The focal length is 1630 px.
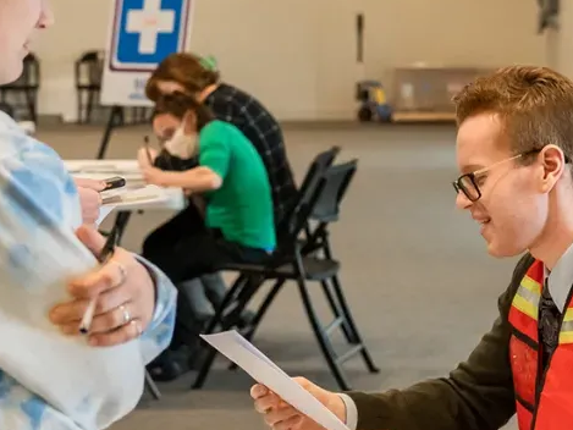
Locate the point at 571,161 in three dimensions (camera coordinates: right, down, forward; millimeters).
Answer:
(437, -82, 2479)

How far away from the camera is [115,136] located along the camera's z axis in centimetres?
1726

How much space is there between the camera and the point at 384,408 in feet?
8.80

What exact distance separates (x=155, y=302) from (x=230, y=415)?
4386 millimetres

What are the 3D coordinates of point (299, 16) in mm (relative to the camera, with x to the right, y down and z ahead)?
(167, -2416, 19893)

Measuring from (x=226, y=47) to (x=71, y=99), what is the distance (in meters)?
1.97

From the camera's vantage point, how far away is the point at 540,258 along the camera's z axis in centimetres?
249

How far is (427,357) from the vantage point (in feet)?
22.1

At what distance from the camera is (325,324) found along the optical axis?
24.5 feet

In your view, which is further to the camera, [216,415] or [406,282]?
[406,282]

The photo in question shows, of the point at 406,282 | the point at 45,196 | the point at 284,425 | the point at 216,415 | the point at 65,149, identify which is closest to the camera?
the point at 45,196

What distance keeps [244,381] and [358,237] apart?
3967 millimetres

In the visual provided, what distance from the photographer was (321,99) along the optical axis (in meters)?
20.0

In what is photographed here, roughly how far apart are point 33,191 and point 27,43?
0.58 ft

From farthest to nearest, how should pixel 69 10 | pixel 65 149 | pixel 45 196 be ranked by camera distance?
pixel 69 10
pixel 65 149
pixel 45 196

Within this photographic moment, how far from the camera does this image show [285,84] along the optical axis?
20.0 metres

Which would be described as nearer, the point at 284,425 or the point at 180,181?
the point at 284,425

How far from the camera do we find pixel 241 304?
21.4 ft

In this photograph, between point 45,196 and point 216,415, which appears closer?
point 45,196

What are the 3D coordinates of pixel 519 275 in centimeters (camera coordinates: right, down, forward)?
(38, 10, 263)

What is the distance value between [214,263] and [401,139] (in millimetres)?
10821

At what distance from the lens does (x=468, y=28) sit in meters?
19.9

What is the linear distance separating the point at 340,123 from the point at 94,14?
3.25 metres
